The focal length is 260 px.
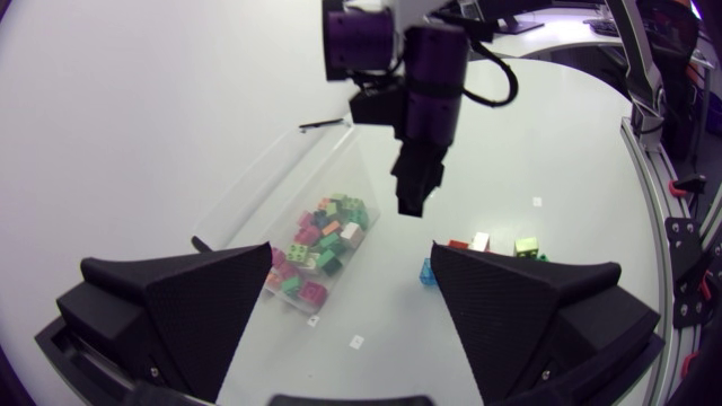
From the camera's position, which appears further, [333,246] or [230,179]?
[230,179]

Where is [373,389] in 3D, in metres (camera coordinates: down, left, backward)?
(0.248, -0.028, -0.235)

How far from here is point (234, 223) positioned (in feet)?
1.309

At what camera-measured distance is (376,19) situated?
16.5 centimetres

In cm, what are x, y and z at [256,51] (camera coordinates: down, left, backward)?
(-40.0, 28.2, -66.0)

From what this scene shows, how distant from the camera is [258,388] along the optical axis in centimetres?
27.6

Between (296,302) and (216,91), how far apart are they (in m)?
0.562

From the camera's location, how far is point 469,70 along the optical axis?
2.675 ft

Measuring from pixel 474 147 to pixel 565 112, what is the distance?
273 mm

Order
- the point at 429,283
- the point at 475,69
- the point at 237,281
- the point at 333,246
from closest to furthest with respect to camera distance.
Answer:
the point at 237,281, the point at 429,283, the point at 333,246, the point at 475,69

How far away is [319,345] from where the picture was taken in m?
0.311

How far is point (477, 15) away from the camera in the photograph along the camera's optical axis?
0.937m

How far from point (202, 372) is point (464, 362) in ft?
0.926

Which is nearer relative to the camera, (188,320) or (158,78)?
(188,320)

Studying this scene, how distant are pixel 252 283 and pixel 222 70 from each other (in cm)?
68.5

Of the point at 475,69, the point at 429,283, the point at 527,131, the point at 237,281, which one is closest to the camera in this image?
the point at 237,281

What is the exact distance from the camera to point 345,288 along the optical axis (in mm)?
375

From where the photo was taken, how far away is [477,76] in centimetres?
75.0

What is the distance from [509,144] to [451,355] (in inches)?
16.06

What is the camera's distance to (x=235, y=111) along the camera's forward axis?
63.5 cm

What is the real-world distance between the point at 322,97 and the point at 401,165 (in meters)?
0.732

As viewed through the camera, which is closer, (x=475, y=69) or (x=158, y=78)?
(x=158, y=78)

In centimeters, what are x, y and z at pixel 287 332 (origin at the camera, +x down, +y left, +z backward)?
(23.4, 10.0, -34.8)
